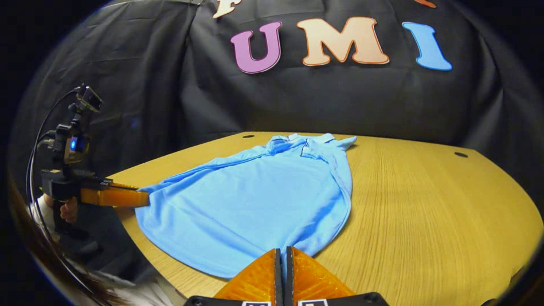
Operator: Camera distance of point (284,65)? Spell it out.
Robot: thirty inches
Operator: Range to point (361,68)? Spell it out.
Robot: twenty-four inches
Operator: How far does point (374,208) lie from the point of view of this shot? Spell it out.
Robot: eight inches
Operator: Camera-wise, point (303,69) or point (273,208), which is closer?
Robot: point (273,208)
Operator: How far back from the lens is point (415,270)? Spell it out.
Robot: three inches
